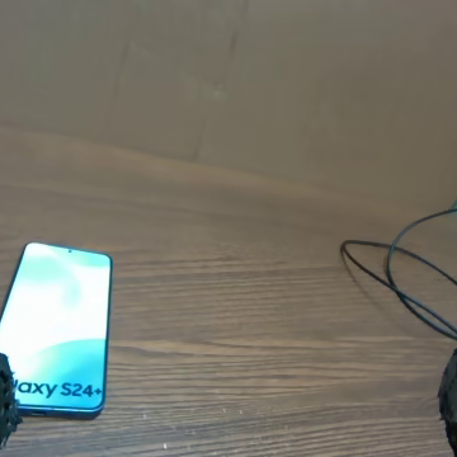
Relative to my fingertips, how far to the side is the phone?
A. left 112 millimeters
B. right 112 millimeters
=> A
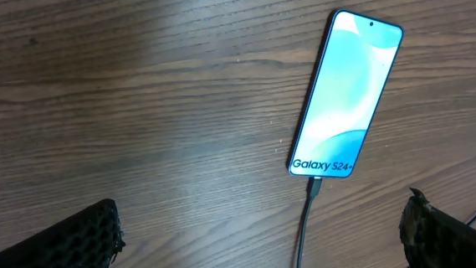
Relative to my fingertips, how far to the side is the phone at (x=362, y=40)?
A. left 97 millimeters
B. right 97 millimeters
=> B
